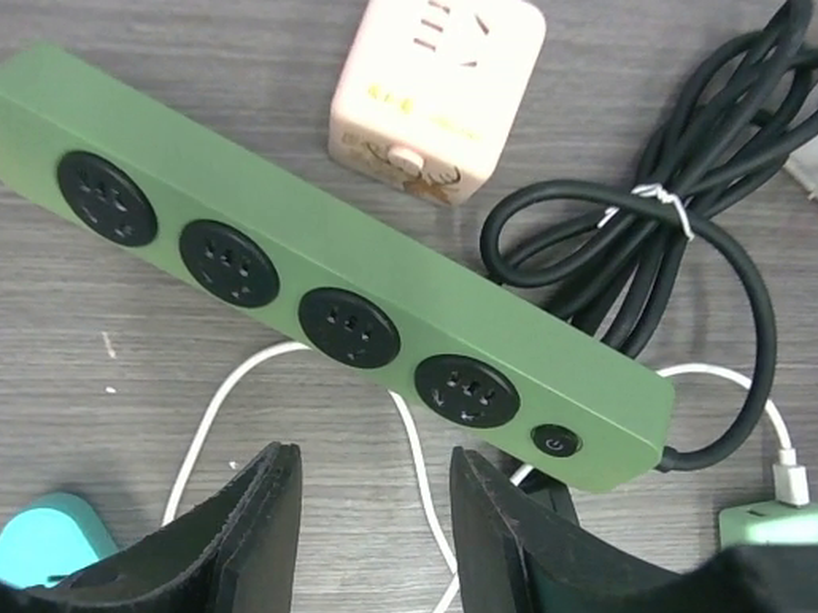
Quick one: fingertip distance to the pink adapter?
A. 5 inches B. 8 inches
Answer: A.
